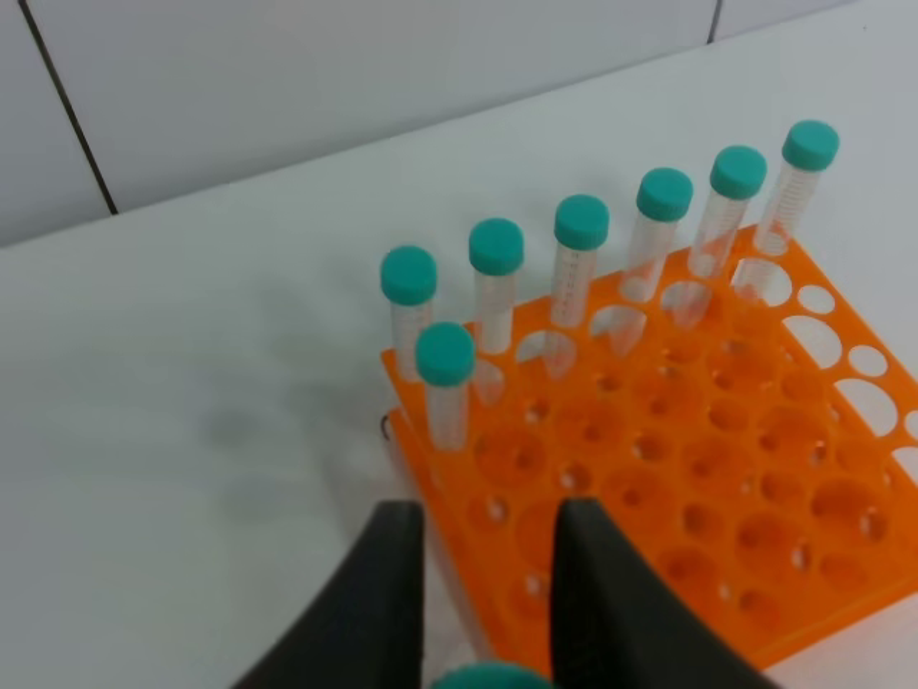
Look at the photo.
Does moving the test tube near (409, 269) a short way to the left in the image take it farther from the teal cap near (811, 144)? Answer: yes
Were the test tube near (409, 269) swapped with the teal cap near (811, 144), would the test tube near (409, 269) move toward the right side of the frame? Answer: yes
